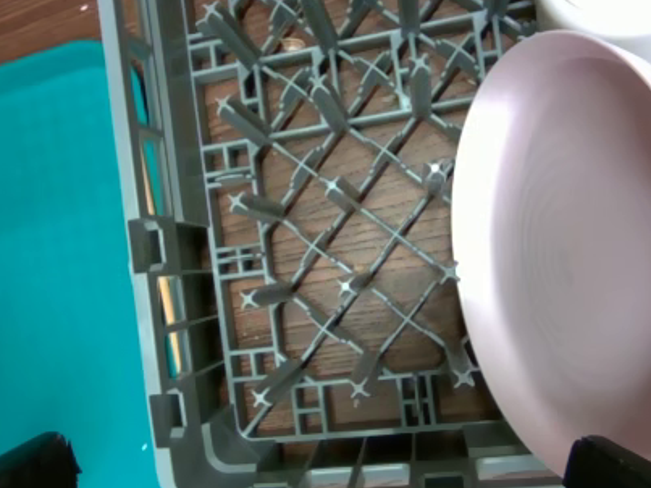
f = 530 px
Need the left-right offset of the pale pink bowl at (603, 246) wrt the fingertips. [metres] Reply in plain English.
The left/right gap between the gripper fingers and the pale pink bowl at (603, 246) measures 0.117 m right.
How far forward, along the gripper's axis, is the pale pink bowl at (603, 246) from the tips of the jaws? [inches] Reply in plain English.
The approach depth from the fingertips to the pale pink bowl at (603, 246) is about 5.2 in.
